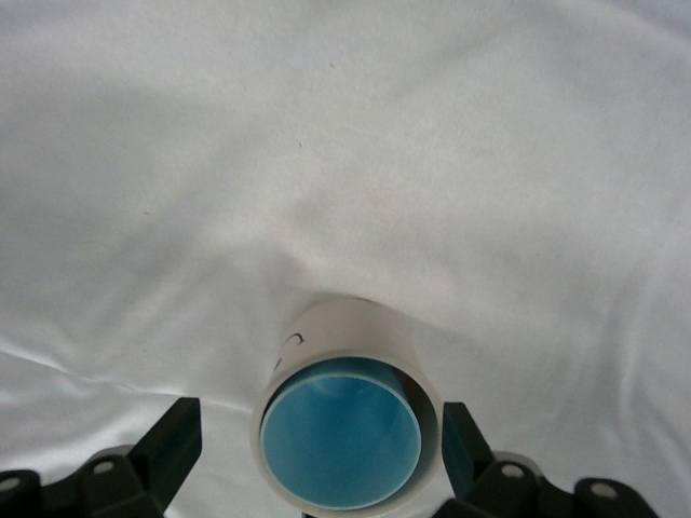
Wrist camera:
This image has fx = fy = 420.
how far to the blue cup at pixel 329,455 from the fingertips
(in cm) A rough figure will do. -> About 6 cm.
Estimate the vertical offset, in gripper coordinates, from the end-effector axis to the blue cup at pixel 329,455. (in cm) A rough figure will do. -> Down: 4 cm.
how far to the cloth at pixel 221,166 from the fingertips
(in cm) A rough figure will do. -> About 15 cm.
